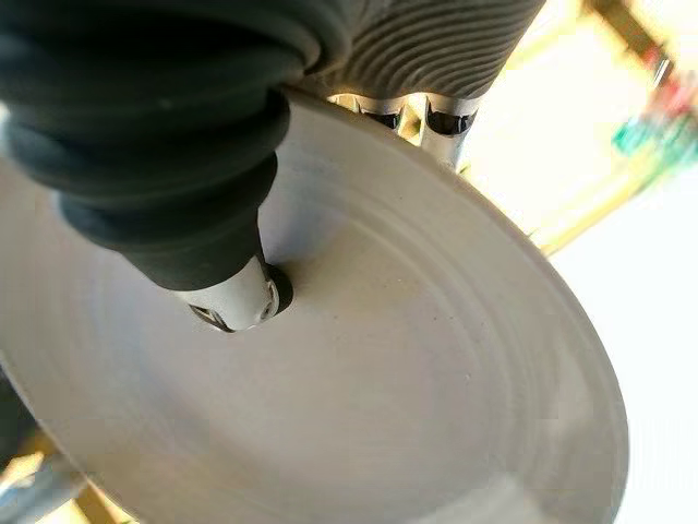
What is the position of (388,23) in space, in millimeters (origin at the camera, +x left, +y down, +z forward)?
(-10, -44, 60)

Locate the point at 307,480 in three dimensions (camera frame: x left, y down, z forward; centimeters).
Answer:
(1.2, 9.5, 16.2)

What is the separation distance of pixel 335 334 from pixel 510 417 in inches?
2.52

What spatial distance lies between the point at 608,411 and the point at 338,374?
3.25 inches

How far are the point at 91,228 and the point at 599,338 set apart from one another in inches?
4.07

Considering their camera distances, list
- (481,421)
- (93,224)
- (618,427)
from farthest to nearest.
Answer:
1. (481,421)
2. (618,427)
3. (93,224)

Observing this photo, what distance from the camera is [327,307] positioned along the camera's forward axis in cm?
12.0

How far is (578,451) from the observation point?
4.00 inches

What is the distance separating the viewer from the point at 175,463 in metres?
0.170

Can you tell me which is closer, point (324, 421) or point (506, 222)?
point (506, 222)

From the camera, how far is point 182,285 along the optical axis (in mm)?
73

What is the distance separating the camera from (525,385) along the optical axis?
0.102 meters

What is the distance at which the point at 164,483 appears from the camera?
0.549 feet

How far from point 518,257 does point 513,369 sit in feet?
0.147

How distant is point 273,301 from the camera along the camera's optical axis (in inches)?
4.13

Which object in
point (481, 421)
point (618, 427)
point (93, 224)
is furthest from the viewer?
point (481, 421)

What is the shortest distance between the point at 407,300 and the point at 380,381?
39mm

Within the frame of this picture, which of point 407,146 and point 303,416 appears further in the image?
point 303,416

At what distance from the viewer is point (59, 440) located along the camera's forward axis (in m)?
0.157

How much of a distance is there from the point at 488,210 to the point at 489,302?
1.21 inches

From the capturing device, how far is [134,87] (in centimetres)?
4.0

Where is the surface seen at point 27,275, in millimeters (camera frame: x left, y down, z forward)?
(122, -1, 137)
